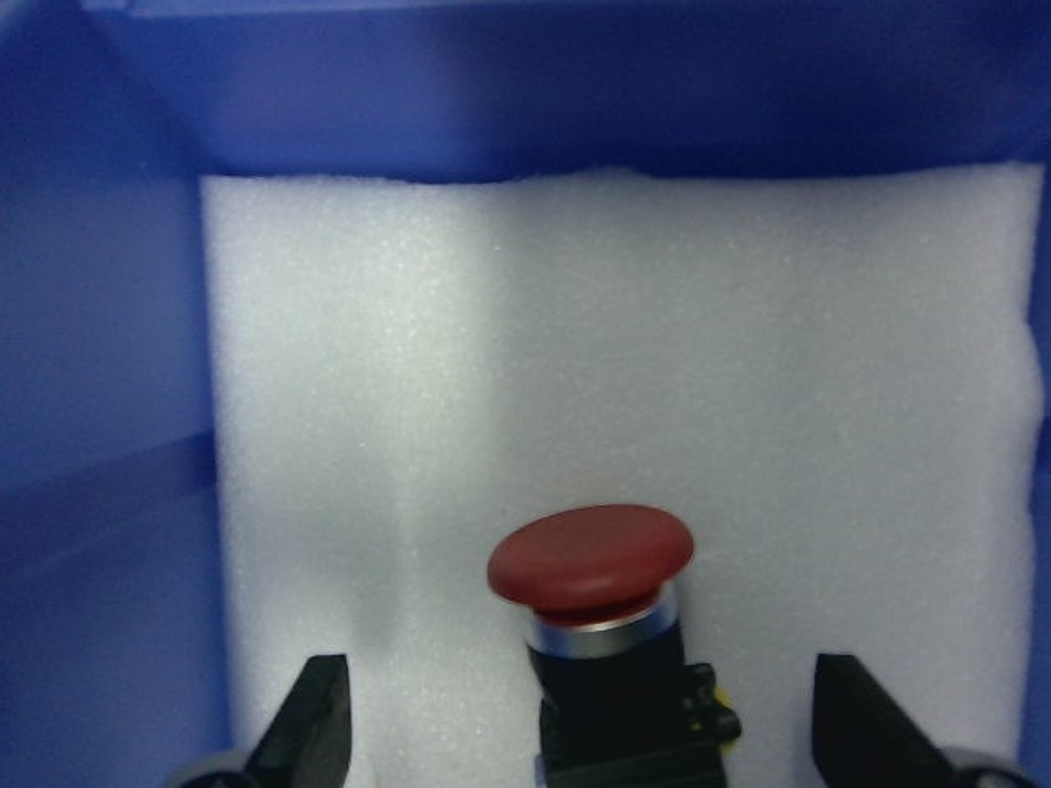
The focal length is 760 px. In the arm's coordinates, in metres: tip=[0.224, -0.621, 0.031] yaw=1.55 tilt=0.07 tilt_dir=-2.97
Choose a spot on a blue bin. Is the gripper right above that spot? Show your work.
Blue bin: at (133, 97)
Where the gripper would land: (588, 670)
Offset right in the image ≈ -0.078 m
Offset up in the image ≈ 0.113 m
Image right, in the arm's axes = (cos(yaw), sin(yaw)) = (cos(1.55), sin(1.55)) = (0.021, 1.000)
Image up, in the arm's axes = (-sin(yaw), cos(yaw)) = (-1.000, 0.021)
Move = offset right × image right + offset up × image up = -0.078 × (0.021, 1.000) + 0.113 × (-1.000, 0.021) = (-0.115, -0.076) m
Target = tip + move = (0.224, -0.621) + (-0.115, -0.076) = (0.109, -0.697) m
Length of the move = √((-0.115)² + (-0.076)²) = 0.138 m
Lined up (within 0.02 m)? 0.138 ≥ 0.02, so no
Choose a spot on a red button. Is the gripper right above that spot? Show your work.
Red button: at (596, 562)
Where the gripper would land: (588, 670)
Offset right in the image ≈ 0.000 m
Offset up in the image ≈ 0.031 m
Image right, in the arm's axes = (cos(yaw), sin(yaw)) = (cos(1.55), sin(1.55)) = (0.021, 1.000)
Image up, in the arm's axes = (-sin(yaw), cos(yaw)) = (-1.000, 0.021)
Move = offset right × image right + offset up × image up = 0.000 × (0.021, 1.000) + 0.031 × (-1.000, 0.021) = (-0.031, 0.001) m
Target = tip + move = (0.224, -0.621) + (-0.031, 0.001) = (0.193, -0.620) m
Length of the move = √((-0.031)² + 0.001²) = 0.031 m
Lined up (within 0.02 m)? 0.031 ≥ 0.02, so no
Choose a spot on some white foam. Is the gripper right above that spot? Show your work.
White foam: at (790, 365)
Where the gripper would land: (588, 670)
Offset right in the image ≈ 0.044 m
Offset up in the image ≈ 0.064 m
Image right, in the arm's axes = (cos(yaw), sin(yaw)) = (cos(1.55), sin(1.55)) = (0.021, 1.000)
Image up, in the arm's axes = (-sin(yaw), cos(yaw)) = (-1.000, 0.021)
Move = offset right × image right + offset up × image up = 0.044 × (0.021, 1.000) + 0.064 × (-1.000, 0.021) = (-0.063, 0.045) m
Target = tip + move = (0.224, -0.621) + (-0.063, 0.045) = (0.161, -0.576) m
Length of the move = √((-0.063)² + 0.045²) = 0.077 m
Lined up (within 0.02 m)? 0.077 ≥ 0.02, so no
